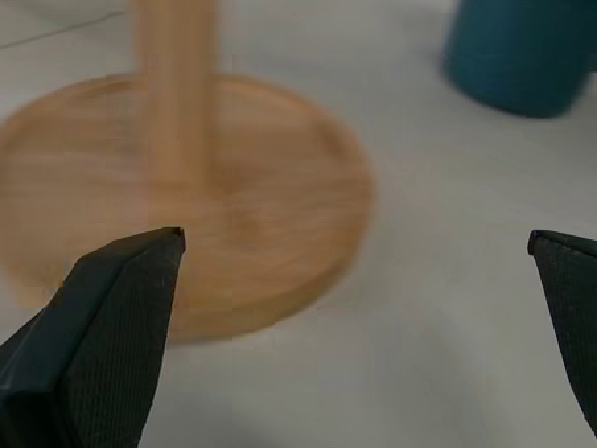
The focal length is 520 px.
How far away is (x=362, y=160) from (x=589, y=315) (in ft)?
0.360

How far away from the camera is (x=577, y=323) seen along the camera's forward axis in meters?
0.085

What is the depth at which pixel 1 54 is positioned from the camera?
228 millimetres

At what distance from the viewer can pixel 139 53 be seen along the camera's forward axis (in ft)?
0.444

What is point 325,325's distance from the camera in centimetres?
14.6

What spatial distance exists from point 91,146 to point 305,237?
79mm

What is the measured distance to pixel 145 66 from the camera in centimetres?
13.7

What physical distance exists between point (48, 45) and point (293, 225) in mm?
162

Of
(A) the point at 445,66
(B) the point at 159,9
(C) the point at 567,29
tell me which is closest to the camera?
(B) the point at 159,9

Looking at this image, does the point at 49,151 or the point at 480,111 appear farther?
the point at 480,111

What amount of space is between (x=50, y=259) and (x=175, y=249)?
5.9 cm

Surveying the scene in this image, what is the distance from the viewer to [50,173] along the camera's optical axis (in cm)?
16.3

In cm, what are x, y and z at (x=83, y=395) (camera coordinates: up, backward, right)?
(-2.0, -6.3, -2.5)

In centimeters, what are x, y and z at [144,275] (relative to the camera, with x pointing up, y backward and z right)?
(-0.8, -8.3, -2.4)

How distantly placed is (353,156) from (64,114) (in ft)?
0.336

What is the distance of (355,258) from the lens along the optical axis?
0.542 ft

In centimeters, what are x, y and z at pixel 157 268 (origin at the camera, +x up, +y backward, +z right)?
(-0.8, -9.0, -2.4)

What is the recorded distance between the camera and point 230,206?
161mm

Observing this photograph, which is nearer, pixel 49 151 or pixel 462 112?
pixel 49 151

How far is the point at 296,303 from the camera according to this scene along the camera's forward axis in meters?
0.145

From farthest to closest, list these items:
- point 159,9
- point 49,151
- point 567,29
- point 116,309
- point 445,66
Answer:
point 445,66 > point 567,29 > point 49,151 > point 159,9 > point 116,309

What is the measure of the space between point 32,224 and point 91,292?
0.092 metres

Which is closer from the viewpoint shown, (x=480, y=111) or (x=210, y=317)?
(x=210, y=317)
